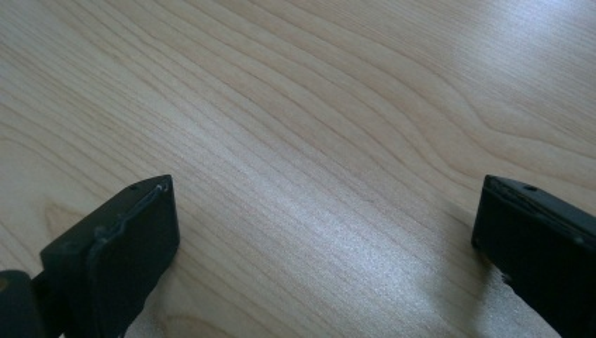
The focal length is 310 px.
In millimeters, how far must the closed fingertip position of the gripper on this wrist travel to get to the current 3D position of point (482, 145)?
62

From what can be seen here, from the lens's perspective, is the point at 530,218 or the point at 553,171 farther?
the point at 553,171

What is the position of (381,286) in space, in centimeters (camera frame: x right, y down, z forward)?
(2.5, 3.5, 9.1)

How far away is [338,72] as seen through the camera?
0.422ft

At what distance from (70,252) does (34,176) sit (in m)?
0.078

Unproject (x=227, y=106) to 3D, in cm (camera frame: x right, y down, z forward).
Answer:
(-2.8, -2.5, 12.1)

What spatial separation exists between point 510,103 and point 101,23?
0.605 feet

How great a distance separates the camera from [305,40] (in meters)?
0.138

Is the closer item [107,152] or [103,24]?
[107,152]

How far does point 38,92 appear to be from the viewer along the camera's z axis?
125 millimetres

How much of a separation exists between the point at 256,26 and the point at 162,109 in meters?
0.059

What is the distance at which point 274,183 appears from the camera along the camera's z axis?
0.106 metres

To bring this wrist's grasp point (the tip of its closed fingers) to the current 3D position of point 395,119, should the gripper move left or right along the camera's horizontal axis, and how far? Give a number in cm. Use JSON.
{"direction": "right", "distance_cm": 2.9}

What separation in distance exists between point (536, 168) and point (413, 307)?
0.225ft

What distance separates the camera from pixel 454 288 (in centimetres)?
9.1

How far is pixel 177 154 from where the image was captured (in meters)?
0.111

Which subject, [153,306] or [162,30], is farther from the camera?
[162,30]

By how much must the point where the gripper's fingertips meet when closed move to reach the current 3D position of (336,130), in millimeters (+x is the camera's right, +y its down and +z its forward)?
(6, -21, 3)

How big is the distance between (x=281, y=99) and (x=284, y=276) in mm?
67

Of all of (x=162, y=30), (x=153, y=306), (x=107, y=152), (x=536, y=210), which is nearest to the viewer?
(x=536, y=210)

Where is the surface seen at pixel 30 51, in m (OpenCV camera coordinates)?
(-0.119, -0.052, 0.136)

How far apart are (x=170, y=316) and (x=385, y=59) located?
0.125m

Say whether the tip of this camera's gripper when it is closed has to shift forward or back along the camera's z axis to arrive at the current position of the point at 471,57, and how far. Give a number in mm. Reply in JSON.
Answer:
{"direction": "forward", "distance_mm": 20}

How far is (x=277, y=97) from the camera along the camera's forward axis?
0.123 m

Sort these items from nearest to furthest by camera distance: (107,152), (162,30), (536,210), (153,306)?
(536,210)
(153,306)
(107,152)
(162,30)

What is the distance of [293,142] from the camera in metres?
0.113

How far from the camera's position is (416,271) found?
93 millimetres
